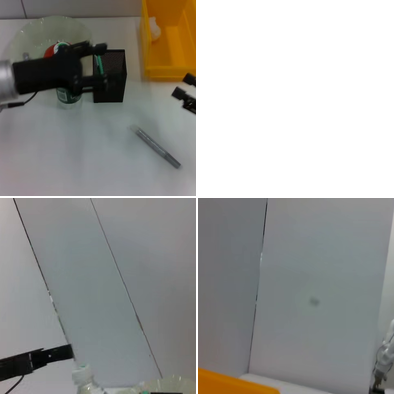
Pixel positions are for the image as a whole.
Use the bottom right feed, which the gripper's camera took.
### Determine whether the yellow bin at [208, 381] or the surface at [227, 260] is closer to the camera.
the yellow bin at [208, 381]

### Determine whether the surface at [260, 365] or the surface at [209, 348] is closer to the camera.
the surface at [209, 348]

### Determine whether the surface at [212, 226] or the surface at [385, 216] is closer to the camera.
the surface at [212, 226]

